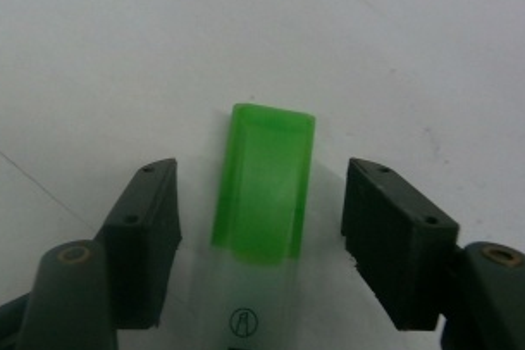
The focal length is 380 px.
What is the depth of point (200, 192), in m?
0.111
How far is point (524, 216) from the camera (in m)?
0.116
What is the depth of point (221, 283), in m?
0.094
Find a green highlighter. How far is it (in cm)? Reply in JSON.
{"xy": [260, 207], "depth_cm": 9.7}
